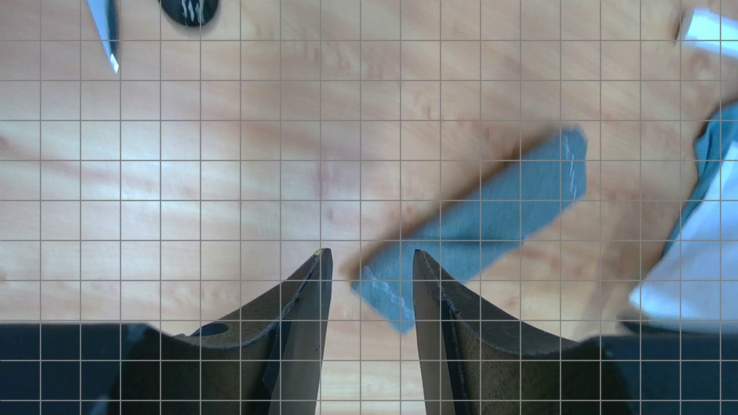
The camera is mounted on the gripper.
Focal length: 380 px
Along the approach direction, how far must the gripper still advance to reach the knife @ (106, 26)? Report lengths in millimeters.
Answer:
The knife @ (106, 26): 151 millimetres.
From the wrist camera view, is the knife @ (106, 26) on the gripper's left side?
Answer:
Yes
